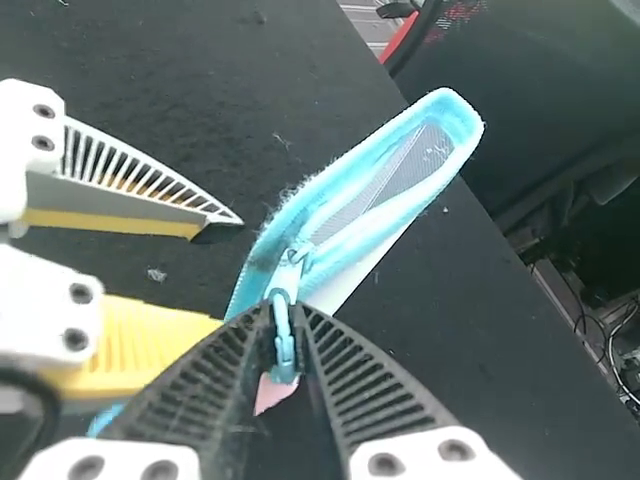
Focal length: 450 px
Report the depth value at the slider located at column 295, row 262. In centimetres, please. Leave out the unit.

16.0

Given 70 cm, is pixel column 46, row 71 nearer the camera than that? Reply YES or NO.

YES

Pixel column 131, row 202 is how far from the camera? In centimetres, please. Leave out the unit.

17.7

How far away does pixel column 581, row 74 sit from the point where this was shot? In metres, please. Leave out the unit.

0.584

